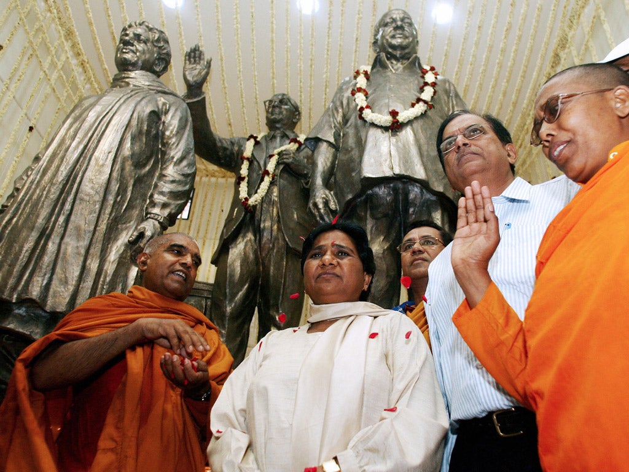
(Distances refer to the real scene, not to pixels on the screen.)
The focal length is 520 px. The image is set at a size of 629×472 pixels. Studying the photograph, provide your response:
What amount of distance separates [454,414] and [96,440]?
1294 mm

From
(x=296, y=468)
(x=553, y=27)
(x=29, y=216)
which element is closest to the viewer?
(x=296, y=468)

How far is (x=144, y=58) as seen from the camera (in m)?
3.50

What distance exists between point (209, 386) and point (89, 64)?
432 cm

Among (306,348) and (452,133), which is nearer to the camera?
(306,348)

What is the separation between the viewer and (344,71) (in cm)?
502

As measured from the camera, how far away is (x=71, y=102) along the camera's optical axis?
495 centimetres

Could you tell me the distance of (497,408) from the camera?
119cm

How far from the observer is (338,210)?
9.58 feet

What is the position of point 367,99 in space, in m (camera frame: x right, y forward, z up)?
(0.32, 3.16, 0.83)

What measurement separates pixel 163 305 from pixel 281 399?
40.6 inches

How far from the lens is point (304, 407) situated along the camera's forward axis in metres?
1.32

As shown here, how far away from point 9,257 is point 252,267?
1.40 m

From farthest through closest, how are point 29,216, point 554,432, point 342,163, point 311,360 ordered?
point 342,163 > point 29,216 > point 311,360 > point 554,432

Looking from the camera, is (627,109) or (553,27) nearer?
(627,109)

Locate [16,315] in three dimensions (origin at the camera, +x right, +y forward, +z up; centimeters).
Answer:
(-134, 234, -36)

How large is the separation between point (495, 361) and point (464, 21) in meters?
4.33

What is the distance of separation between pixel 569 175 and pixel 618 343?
21.9 inches

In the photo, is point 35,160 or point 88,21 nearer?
point 35,160

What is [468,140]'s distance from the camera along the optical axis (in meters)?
1.80

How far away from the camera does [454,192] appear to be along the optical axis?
9.47ft

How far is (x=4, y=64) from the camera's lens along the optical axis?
4016 mm

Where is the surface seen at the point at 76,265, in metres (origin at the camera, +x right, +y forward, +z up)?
(-1.16, 2.53, -0.14)
